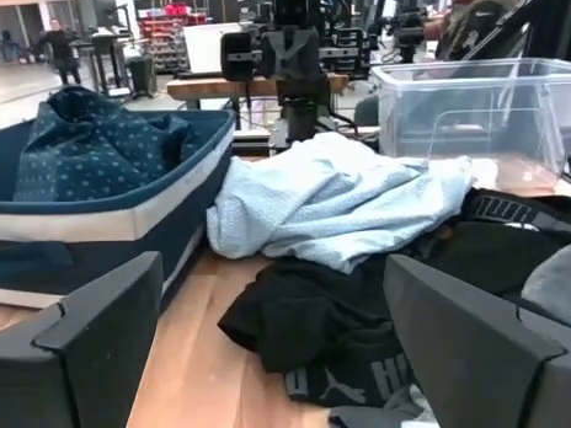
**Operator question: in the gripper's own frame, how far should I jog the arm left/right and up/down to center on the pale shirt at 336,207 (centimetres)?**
right by 8.8 cm, down by 8.0 cm

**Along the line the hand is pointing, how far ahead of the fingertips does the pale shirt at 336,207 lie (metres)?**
around 0.288 m

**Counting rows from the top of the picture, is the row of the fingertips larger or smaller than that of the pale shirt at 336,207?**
larger

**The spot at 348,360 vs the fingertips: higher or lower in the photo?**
lower

